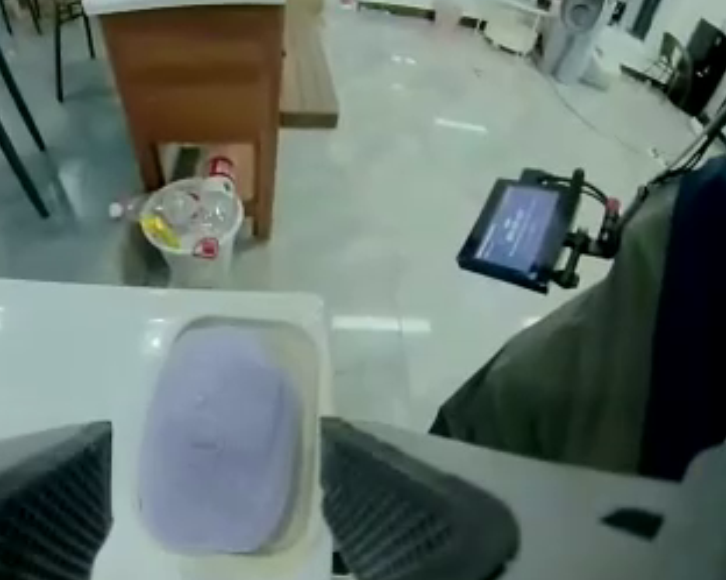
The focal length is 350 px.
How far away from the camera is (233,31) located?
56.2 centimetres

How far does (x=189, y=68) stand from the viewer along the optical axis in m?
0.603

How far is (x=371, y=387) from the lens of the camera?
101.5 cm

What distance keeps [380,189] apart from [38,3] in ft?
8.799

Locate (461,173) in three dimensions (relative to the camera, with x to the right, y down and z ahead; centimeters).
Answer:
(46.2, -50.6, 161.2)

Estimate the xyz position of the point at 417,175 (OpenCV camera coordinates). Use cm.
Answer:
(24.8, -47.5, 151.9)

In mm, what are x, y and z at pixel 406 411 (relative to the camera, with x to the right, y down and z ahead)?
(130, 335, 1017)

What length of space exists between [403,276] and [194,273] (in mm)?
688

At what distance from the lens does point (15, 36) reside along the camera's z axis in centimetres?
113.6

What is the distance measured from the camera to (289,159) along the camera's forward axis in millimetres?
1364

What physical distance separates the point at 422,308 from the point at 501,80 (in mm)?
2033

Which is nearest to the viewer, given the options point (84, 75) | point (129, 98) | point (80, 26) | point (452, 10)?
point (129, 98)

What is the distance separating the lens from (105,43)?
485mm

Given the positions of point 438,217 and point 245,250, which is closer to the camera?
point 245,250

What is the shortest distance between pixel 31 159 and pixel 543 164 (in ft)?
7.570

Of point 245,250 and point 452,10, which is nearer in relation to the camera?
point 245,250

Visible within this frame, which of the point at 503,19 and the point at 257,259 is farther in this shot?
the point at 503,19

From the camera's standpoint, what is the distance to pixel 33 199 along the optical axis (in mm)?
574

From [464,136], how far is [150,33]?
5.239 ft

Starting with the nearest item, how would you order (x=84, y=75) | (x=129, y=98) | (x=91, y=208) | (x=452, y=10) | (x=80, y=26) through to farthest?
(x=129, y=98) < (x=91, y=208) < (x=84, y=75) < (x=80, y=26) < (x=452, y=10)

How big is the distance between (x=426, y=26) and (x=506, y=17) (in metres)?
0.982

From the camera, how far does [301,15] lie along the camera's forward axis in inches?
83.23

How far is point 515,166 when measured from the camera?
1.766 m
